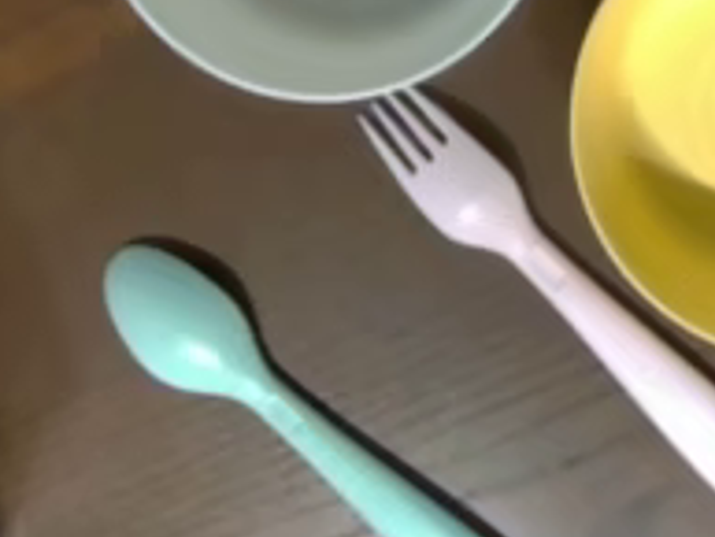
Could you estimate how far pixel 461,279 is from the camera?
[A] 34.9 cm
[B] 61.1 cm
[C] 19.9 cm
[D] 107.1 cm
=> [A]
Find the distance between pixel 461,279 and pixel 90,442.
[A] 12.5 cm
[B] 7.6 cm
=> [A]
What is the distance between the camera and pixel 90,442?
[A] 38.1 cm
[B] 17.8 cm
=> [A]
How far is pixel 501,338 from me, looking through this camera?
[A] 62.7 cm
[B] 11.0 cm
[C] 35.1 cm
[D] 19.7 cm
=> [C]
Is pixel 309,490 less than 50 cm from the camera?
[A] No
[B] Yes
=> [B]
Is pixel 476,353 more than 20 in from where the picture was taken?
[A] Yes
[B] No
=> [B]
